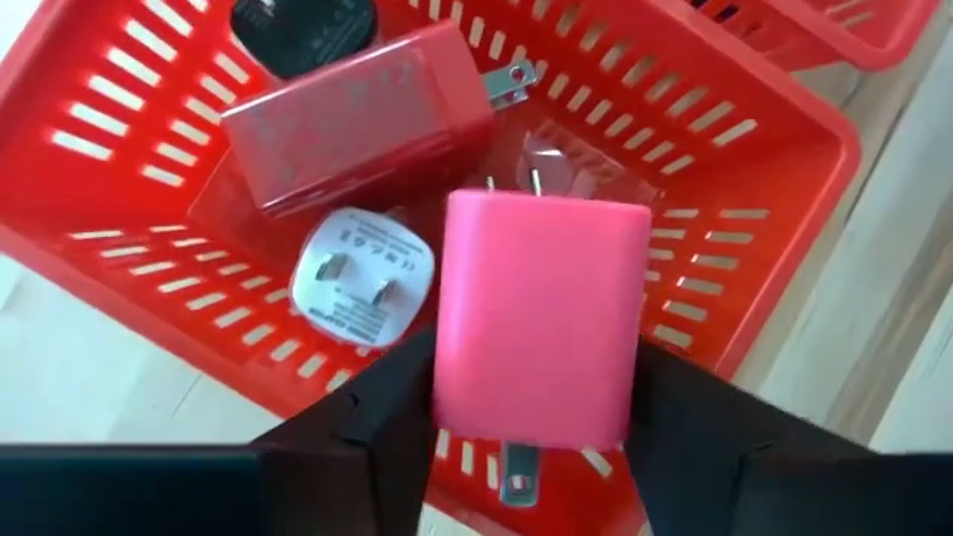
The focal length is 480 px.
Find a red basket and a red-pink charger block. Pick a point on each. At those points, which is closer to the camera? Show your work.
Red basket: at (127, 69), depth ≈ 10.7 cm
Red-pink charger block: at (544, 253), depth ≈ 7.2 cm
Comparison: 7.2 < 10.7
Closer to the camera: red-pink charger block
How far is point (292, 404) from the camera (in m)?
0.10
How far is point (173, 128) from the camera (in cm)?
12.6
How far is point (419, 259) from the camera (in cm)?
11.5
